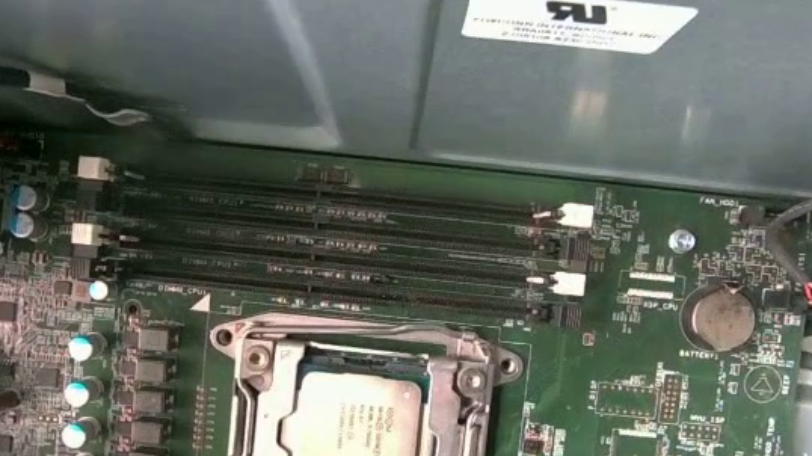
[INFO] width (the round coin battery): 23mm
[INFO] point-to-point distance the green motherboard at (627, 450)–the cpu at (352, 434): 93mm
